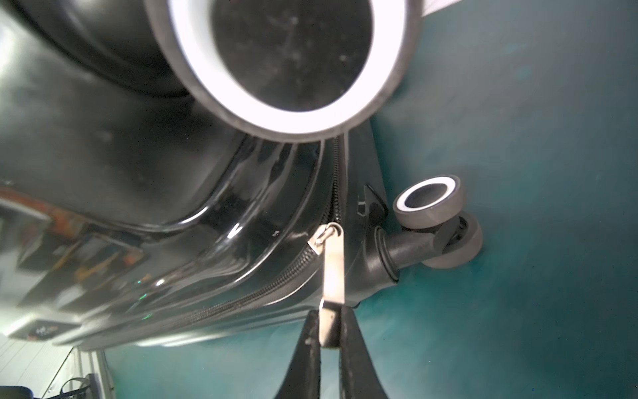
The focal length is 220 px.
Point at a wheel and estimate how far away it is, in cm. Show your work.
Pixel: (430, 202)
Endpoints: (397, 217), (463, 188)
Size in the image = √((463 − 397)² + (217 − 188)²) = 72 px
Actual size ≈ 4.7 cm
Distance = focal length × actual size ÷ size in the image = 220 × 4.7 ÷ 72 = 14.4 cm
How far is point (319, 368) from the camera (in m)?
0.07
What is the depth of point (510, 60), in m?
0.25
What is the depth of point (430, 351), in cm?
17.6
